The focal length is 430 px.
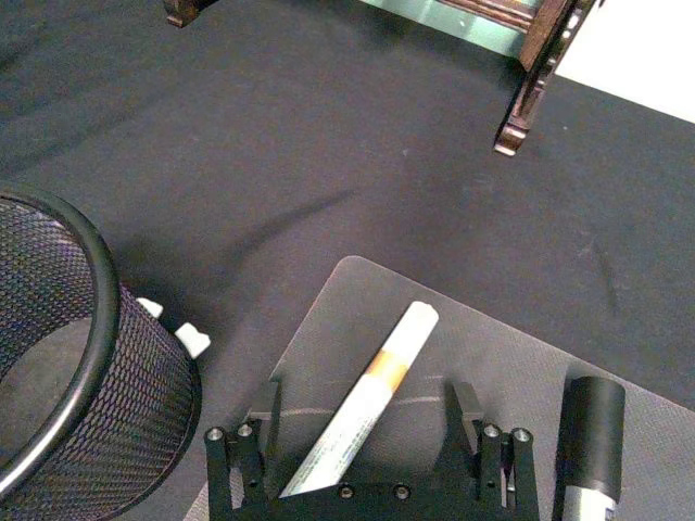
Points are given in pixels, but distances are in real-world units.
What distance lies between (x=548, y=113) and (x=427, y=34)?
112 millimetres

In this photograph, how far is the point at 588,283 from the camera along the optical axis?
0.22m

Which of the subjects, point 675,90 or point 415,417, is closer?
point 415,417

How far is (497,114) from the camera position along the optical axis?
28.5 cm

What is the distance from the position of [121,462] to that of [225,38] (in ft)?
0.94

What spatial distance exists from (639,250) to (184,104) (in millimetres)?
285

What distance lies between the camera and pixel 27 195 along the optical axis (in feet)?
0.38

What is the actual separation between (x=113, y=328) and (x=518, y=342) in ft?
0.57

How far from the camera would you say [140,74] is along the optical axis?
28.4 cm

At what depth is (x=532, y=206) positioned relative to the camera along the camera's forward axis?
0.809 ft

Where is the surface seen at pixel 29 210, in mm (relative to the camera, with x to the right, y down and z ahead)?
(-87, -14, 117)

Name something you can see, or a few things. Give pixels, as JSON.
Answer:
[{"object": "orange band", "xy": [387, 371]}]

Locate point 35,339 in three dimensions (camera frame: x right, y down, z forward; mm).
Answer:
(-133, 34, 182)

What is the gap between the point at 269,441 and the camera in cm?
14.4

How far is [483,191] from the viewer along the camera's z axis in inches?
9.85

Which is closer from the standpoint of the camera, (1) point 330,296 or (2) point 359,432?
(2) point 359,432

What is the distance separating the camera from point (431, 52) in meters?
0.31

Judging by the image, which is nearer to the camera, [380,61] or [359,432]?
[359,432]
